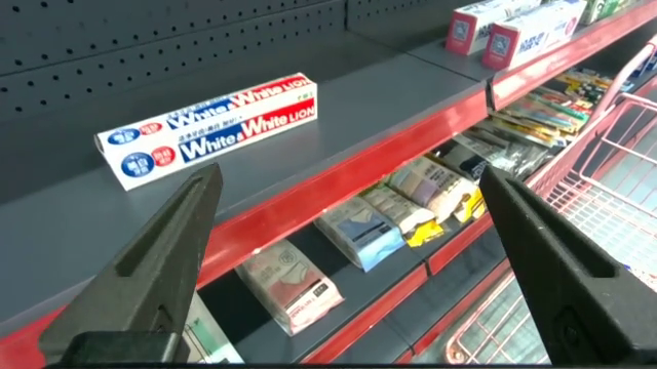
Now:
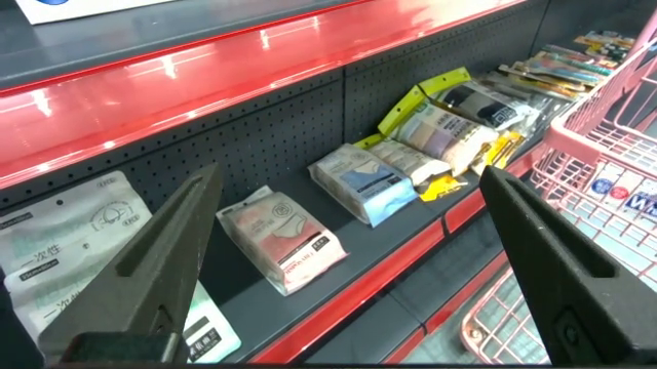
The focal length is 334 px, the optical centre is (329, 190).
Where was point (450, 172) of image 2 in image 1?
[434, 220]
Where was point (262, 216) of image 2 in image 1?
[270, 263]
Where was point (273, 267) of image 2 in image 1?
[280, 311]
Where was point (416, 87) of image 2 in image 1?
hidden
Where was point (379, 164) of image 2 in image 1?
[372, 212]
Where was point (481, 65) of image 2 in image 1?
hidden
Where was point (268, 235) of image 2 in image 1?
[276, 281]
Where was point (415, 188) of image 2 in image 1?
[403, 235]
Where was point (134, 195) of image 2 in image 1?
hidden
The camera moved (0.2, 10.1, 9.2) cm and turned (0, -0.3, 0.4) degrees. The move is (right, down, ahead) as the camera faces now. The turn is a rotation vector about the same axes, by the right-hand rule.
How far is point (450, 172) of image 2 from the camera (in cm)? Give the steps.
Match in image 1: (434, 220)
Lens distortion: small
Corrected for the turn = (434, 220) rotated by (0, 0.3, -0.4) degrees = (436, 219)
Disparity in y = 219 - 172 = 47 px
Pixels from centre = 219 - 190 = 29 px
Depth = (focal length * move down - pixels from centre * move ahead) / disparity = (334 * 10.1 - 29 * 9.2) / 47 = (3373.4 - 266.8) / 47 = 3106.6 / 47 = 66.1 cm
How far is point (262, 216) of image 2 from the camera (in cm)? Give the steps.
Match in image 1: (270, 263)
Lens distortion: small
Corrected for the turn = (270, 263) rotated by (0, 0.3, -0.4) degrees = (272, 263)
Disparity in y = 263 - 216 = 47 px
Pixels from centre = 263 - 190 = 73 px
Depth = (focal length * move down - pixels from centre * move ahead) / disparity = (334 * 10.1 - 73 * 9.2) / 47 = (3373.4 - 671.6) / 47 = 2701.8 / 47 = 57.5 cm
